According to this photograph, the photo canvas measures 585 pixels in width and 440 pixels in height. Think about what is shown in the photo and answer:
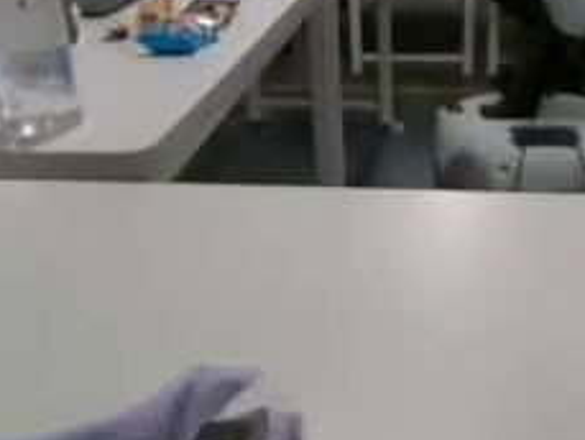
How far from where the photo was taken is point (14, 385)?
1.427 ft

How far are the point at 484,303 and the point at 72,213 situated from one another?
29.9 centimetres

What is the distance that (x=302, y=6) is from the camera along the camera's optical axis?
135.8cm

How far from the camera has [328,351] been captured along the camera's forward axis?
17.17 inches

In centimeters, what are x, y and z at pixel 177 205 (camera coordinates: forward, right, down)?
(61.7, -7.6, -0.8)

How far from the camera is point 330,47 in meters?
1.868

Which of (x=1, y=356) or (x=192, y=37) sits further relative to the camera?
(x=192, y=37)

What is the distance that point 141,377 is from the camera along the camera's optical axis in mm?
431

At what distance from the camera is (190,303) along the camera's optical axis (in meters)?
0.493

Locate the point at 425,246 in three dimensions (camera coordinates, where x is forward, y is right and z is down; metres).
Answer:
(0.532, 0.085, 0.017)

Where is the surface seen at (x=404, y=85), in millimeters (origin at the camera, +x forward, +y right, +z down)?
(3690, 495, -574)

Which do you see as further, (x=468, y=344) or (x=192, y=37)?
(x=192, y=37)

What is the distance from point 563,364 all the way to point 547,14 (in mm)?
1978

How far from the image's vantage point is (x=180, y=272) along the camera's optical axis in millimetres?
526

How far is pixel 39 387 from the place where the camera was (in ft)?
1.413

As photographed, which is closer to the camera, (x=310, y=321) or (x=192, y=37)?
(x=310, y=321)

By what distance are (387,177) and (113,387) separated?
2392 mm

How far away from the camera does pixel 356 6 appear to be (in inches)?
167.68

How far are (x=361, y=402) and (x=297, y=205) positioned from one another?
0.759ft

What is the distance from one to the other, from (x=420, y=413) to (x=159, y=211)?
0.942 ft

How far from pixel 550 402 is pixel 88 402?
0.713 feet
